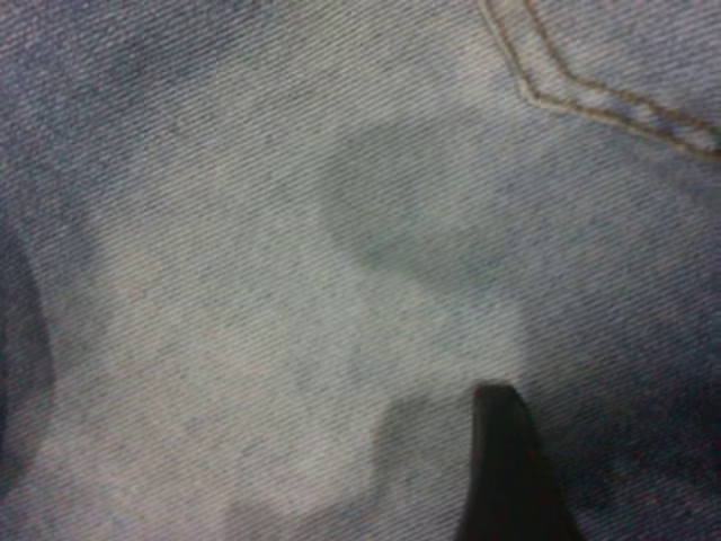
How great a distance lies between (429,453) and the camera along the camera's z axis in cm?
12.5

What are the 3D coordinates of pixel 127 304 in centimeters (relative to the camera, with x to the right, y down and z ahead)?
(-4.6, 0.5, 13.3)

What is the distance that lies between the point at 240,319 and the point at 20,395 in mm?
45

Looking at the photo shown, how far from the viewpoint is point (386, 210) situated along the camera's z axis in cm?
12.8

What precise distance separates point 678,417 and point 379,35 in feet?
0.29

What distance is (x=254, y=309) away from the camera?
5.11 inches

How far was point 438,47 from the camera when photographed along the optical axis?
127 mm

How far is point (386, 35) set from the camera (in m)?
0.13

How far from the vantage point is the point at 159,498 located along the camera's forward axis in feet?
0.43

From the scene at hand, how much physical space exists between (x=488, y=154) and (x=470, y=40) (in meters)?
0.02

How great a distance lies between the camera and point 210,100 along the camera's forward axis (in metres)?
0.13

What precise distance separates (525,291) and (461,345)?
15mm

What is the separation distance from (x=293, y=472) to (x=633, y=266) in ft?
0.23

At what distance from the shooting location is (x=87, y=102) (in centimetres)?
13.6

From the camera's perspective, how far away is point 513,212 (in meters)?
0.12

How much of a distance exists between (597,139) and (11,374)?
11.9 centimetres

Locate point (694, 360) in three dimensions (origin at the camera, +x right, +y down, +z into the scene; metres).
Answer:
(0.057, 0.014, 0.121)

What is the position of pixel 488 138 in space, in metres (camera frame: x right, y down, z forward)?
(0.022, -0.026, 0.127)
